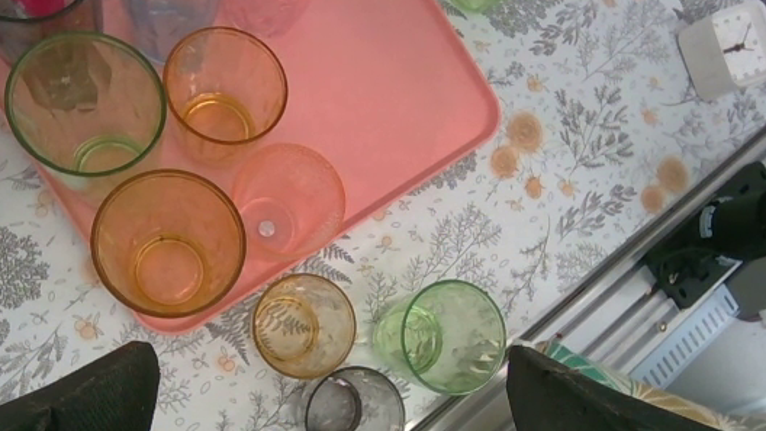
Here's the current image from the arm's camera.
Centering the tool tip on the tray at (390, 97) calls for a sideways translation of fifty-three millimetres to the right.
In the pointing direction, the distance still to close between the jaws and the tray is three hundred eighty millimetres.
